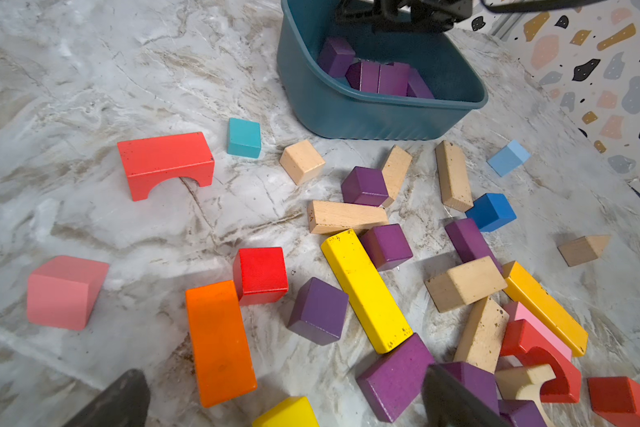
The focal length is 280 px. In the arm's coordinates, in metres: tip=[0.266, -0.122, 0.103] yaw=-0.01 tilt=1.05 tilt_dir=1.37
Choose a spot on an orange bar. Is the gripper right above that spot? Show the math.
Orange bar: pixel (220, 343)
Where the gripper would land: (250, 386)
Gap right in the picture ≈ -0.018 m
Gap up in the picture ≈ 0.019 m
Picture right, in the arm's axes = (cos(yaw), sin(yaw)) = (cos(-0.01), sin(-0.01)) = (1.000, -0.010)
Picture up, in the arm's axes = (-sin(yaw), cos(yaw)) = (0.010, 1.000)
Move = gap right × picture right + gap up × picture up = -0.018 × (1.000, -0.010) + 0.019 × (0.010, 1.000) = (-0.018, 0.019) m
New position = tip + move = (0.266, -0.122) + (-0.018, 0.019) = (0.248, -0.103) m
Length of the move = √((-0.018)² + 0.019²) = 0.026 m
Lined up (within 0.02 m)? 0.026 ≥ 0.02, so no
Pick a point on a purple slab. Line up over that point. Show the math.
Purple slab: pixel (394, 377)
Where the gripper would land: (250, 386)
Gap right in the picture ≈ 0.102 m
Gap up in the picture ≈ 0.006 m
Picture right, in the arm's axes = (cos(yaw), sin(yaw)) = (cos(-0.01), sin(-0.01)) = (1.000, -0.010)
Picture up, in the arm's axes = (-sin(yaw), cos(yaw)) = (0.010, 1.000)
Move = gap right × picture right + gap up × picture up = 0.102 × (1.000, -0.010) + 0.006 × (0.010, 1.000) = (0.102, 0.005) m
New position = tip + move = (0.266, -0.122) + (0.102, 0.005) = (0.368, -0.117) m
Length of the move = √(0.102² + 0.005²) = 0.102 m
Already lined up (within 0.02 m)? 0.102 ≥ 0.02, so no
